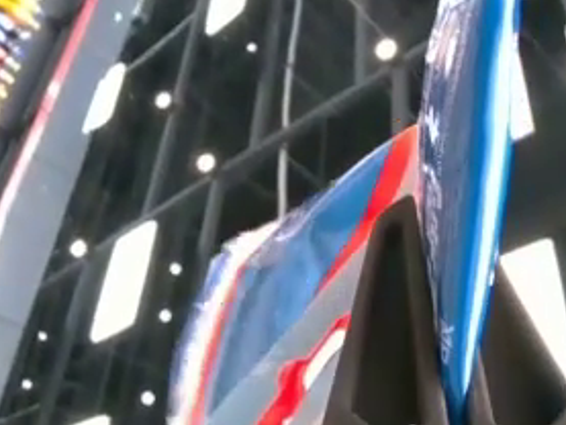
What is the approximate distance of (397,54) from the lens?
436.6 cm

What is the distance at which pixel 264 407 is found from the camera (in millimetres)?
114

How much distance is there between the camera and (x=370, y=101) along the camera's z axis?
4.416 metres

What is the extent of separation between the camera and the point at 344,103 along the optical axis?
4479mm

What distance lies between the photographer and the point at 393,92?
4254 millimetres

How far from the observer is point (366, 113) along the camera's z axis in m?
4.416

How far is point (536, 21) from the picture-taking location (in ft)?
12.299

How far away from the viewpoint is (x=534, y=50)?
3.698 meters

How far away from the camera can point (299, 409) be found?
0.361 feet
